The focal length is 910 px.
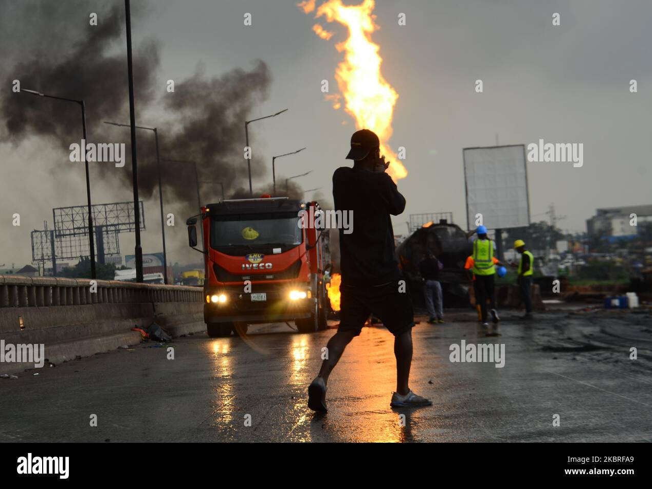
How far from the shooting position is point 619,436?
5.31 m

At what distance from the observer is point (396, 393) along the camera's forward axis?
6707 millimetres

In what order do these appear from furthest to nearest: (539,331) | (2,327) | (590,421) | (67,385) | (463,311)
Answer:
(463,311) → (539,331) → (2,327) → (67,385) → (590,421)

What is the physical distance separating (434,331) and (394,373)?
25.5 ft

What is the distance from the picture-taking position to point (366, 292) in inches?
261

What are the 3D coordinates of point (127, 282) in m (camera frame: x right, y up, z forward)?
(-4.43, -0.85, 20.33)

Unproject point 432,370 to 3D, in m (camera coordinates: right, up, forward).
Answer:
(1.13, -1.33, 9.62)

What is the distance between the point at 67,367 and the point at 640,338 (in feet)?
27.0

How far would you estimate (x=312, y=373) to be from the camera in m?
9.88

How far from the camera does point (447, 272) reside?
33.8 meters

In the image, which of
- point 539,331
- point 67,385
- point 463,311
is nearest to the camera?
point 67,385

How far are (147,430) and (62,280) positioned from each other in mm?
9700

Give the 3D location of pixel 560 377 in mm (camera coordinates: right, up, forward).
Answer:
(2169, -1233, 8431)

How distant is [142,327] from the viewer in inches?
760

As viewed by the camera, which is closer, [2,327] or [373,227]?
[373,227]

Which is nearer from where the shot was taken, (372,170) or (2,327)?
(372,170)

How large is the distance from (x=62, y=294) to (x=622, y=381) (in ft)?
33.2

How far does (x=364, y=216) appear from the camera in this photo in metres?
6.68

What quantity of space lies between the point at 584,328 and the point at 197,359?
717cm

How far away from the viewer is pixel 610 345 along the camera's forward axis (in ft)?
39.5

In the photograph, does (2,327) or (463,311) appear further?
(463,311)

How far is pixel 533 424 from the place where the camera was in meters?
5.84
